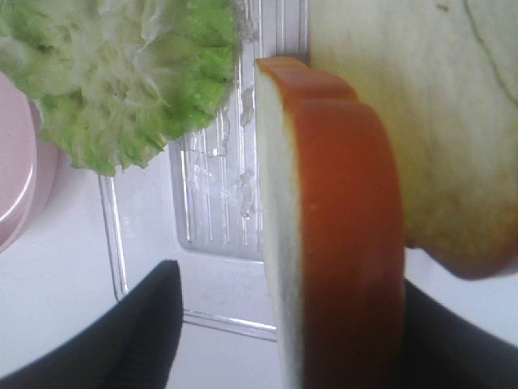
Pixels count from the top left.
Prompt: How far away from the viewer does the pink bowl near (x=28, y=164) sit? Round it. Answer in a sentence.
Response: The pink bowl near (x=28, y=164) has a depth from the camera of 10 inches.

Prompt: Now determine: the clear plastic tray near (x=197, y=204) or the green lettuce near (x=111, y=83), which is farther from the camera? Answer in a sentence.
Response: Seen from the camera, of the clear plastic tray near (x=197, y=204) and the green lettuce near (x=111, y=83) the further one is the clear plastic tray.

